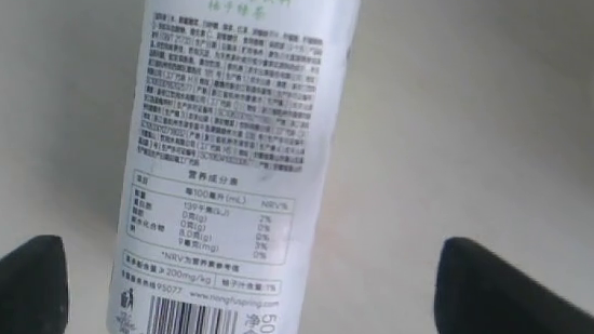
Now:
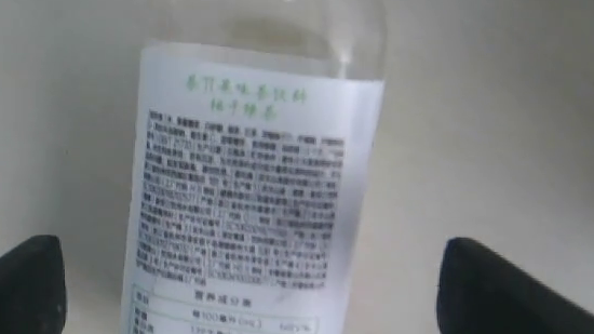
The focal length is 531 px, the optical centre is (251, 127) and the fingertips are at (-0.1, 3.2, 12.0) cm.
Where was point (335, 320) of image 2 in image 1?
[310, 205]
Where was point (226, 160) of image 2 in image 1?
[220, 54]
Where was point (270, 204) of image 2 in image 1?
[257, 94]
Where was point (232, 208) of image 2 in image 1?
[224, 96]
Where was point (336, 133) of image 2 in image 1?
[316, 33]
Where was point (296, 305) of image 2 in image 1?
[276, 185]
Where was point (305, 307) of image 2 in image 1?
[284, 187]
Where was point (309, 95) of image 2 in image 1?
out of view
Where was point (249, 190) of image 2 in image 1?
[239, 81]
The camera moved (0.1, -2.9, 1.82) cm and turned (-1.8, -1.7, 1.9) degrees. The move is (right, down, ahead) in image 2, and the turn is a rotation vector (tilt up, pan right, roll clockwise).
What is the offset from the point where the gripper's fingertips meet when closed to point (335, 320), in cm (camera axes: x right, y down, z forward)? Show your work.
Match in image 1: (310, 205)
Lens distortion: small
With the camera's turn undone = (310, 205) rotated by (1.8, 1.7, -1.9) degrees = (328, 186)
Disparity in y = 186 − 320 = -134 px
Pixels from centre = 186 − 127 = 59 px
Depth = (focal length × move down − pixels from centre × move ahead) ÷ disparity = (531 × (-2.9) − 59 × 1.82) ÷ (-134) = (-1539.9 − 107.38) ÷ (-134) = -1647.28 ÷ (-134) = 12.3 cm
Right of the camera = (x − centre x) × depth ÷ focal length = (335 − 251) × 12.3 ÷ 531 = 1.9 cm
Down from the camera = (y − centre y) × depth ÷ focal length = (320 − 127) × 12.3 ÷ 531 = 4.5 cm
From the fingertips = (right, down, depth) − fingertips = (1.9, 4.5, 12.3) − (-0.1, 3.2, 12.0) = (2.0, 1.3, 0.3) cm
Between the fingers? maybe
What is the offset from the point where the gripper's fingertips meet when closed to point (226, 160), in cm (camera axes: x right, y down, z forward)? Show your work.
Match in image 1: (220, 54)
Lens distortion: small
With the camera's turn undone = (220, 54) rotated by (1.8, 1.7, -1.9) degrees = (233, 38)
Disparity in y = 38 − 160 = -122 px
Pixels from centre = 38 − 127 = -89 px
Depth = (focal length × move down − pixels from centre × move ahead) ÷ disparity = (531 × (-2.9) − (-89) × 1.82) ÷ (-122) = (-1539.9 − (-161.98)) ÷ (-122) = -1377.92 ÷ (-122) = 11.3 cm
Right of the camera = (x − centre x) × depth ÷ focal length = (226 − 251) × 11.3 ÷ 531 = -0.5 cm
Down from the camera = (y − centre y) × depth ÷ focal length = (160 − 127) × 11.3 ÷ 531 = 0.7 cm
From the fingertips = (right, down, depth) − fingertips = (-0.5, 0.7, 11.3) − (-0.1, 3.2, 12.0) = (-0.4, -2.5, -0.7) cm
Between the fingers? no
